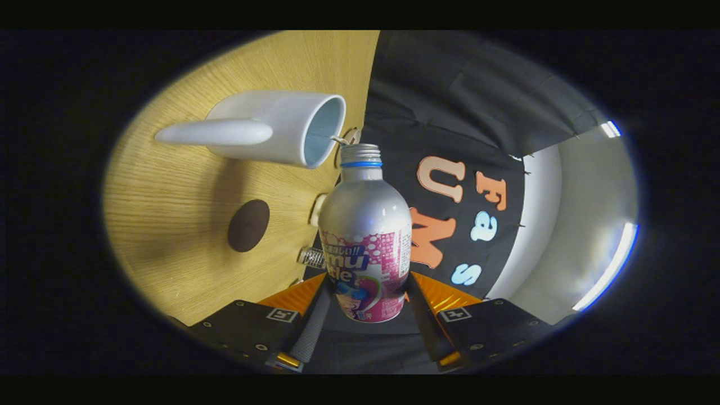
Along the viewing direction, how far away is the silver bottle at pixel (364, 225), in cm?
Looks like 10.2 cm.
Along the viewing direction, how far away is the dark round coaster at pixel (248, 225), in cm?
Looks like 25.4 cm.
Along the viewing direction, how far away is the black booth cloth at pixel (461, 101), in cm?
Looks like 54.7 cm.
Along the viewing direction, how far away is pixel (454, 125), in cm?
Looks like 68.9 cm.
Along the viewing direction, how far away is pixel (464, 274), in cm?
Looks like 86.0 cm.
